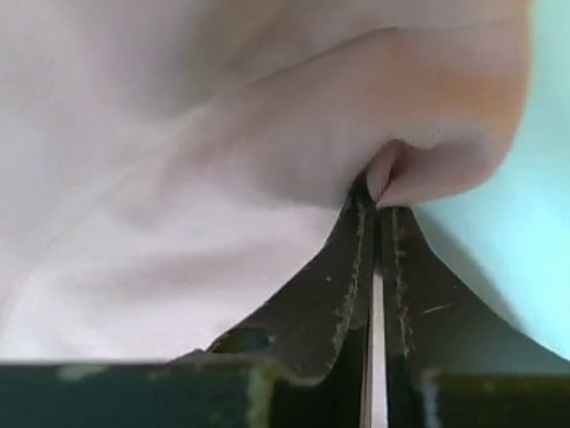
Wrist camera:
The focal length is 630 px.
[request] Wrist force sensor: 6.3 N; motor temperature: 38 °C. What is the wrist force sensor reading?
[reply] The wrist force sensor reads 6.3 N.
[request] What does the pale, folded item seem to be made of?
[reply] Soft, thin fabric.
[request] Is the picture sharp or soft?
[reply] Rather soft and slightly blurry.
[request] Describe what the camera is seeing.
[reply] Two dark, worn gripper jaws are closed together at the bottom of the view, with their tips at a fold of pale pinkish-white fabric. The fabric fills most of the picture, and a plain light turquoise surface shows along the right side.
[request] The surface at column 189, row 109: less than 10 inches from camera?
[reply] Yes.
